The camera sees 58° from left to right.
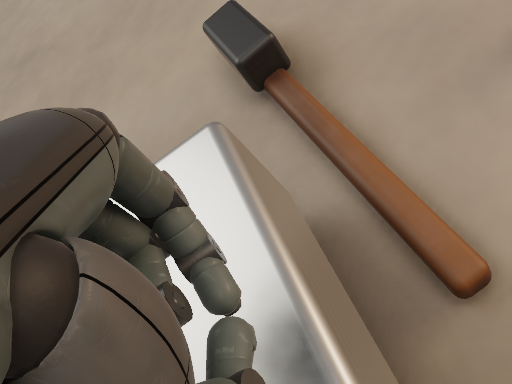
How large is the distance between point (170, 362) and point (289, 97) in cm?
37.2

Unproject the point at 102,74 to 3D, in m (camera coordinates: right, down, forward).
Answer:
(-0.241, -0.184, 0.725)

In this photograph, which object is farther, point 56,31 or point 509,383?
point 56,31

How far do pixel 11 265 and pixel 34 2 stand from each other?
1.20 metres

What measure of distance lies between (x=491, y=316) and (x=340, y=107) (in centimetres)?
23.0

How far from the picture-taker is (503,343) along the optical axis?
28.2 cm

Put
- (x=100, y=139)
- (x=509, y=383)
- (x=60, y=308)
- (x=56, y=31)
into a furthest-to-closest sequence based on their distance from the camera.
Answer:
(x=56, y=31) → (x=509, y=383) → (x=100, y=139) → (x=60, y=308)

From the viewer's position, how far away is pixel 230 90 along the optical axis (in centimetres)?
54.1

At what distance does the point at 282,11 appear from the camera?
0.57 meters

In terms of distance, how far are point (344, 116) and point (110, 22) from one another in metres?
0.55

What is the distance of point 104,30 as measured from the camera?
0.80m

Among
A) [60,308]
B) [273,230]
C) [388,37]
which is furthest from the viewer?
[388,37]

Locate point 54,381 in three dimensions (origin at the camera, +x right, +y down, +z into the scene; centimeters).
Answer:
(-3.5, 3.3, 8.1)

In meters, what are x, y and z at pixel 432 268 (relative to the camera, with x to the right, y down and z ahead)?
(0.116, 0.050, 0.304)

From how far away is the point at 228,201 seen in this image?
257mm

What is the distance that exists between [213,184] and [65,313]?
187 mm

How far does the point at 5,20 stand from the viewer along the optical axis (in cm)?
112.3

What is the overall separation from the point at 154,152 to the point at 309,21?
238 millimetres

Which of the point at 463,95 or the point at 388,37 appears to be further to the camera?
the point at 388,37

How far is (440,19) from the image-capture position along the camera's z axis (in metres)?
0.43

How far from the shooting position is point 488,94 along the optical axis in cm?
37.1

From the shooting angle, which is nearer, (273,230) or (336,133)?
(273,230)

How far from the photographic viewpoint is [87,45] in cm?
80.8
